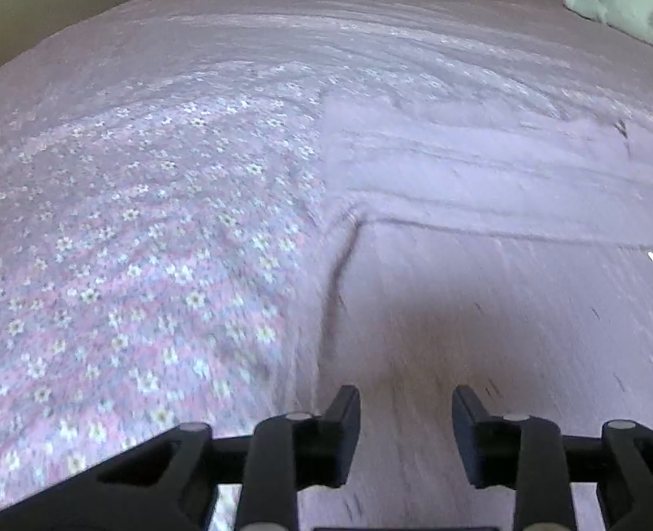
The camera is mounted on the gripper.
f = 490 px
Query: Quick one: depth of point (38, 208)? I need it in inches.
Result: 12.2 inches
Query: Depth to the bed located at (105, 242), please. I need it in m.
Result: 0.283 meters
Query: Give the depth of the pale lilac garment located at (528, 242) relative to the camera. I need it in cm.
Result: 28.9 centimeters
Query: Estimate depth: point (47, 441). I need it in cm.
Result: 18.5 centimeters
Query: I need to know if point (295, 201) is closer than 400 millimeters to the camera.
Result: yes
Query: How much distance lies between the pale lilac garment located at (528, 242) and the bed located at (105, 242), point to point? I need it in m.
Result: 0.268 meters
